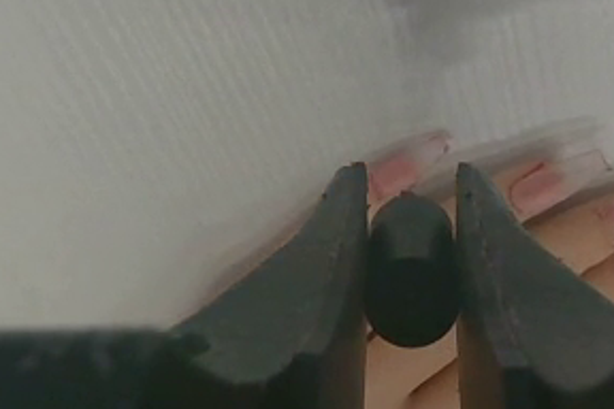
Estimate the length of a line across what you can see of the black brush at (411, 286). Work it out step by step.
Physical size ≈ 2.4 cm
Opposite edges: (411, 194), (411, 348)
Apparent size = 348 − 194 = 154 px
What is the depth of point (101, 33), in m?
0.185
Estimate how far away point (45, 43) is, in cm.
18.8
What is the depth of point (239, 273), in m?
0.226
